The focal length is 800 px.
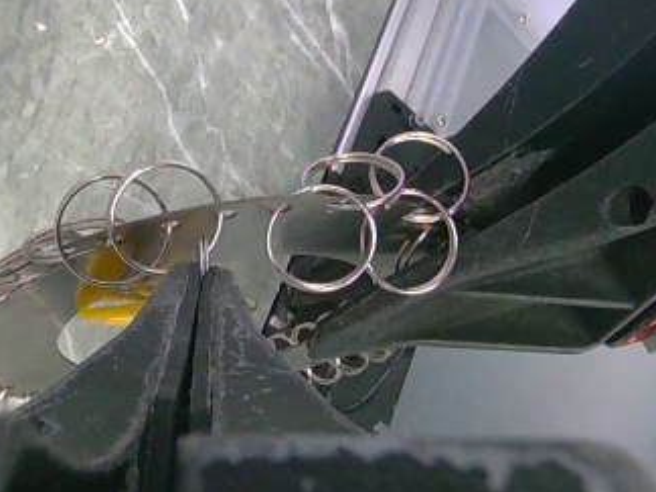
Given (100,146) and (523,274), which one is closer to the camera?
(523,274)

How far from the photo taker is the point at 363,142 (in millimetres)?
567

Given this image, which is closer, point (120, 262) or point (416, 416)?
point (120, 262)

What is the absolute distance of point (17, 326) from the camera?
0.184 metres

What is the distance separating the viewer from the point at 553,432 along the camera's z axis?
69.7cm

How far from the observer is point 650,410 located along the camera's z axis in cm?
80.7

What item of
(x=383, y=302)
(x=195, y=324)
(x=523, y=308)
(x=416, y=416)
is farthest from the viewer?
(x=416, y=416)

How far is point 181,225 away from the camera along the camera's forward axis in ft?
0.536

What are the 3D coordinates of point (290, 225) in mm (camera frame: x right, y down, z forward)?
(-8, -4, 168)

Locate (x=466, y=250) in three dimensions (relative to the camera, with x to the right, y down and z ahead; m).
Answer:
(0.030, 0.001, 0.182)

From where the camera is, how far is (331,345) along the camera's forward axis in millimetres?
196

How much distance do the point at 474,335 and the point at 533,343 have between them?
0.055 feet

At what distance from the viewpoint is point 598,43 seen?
17.3 centimetres

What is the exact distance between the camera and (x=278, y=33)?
53.5 centimetres

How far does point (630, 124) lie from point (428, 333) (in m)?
0.069

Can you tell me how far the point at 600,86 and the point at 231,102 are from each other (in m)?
0.354

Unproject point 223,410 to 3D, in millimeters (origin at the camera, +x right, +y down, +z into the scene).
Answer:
(-11, 16, 80)

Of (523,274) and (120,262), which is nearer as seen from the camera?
(120,262)

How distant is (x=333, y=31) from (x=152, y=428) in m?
0.523

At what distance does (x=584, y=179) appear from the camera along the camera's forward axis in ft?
0.569

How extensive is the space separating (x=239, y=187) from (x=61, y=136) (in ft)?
0.404

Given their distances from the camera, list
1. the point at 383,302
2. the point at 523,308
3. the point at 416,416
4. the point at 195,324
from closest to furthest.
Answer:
the point at 195,324, the point at 383,302, the point at 523,308, the point at 416,416

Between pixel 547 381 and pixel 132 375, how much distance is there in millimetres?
649
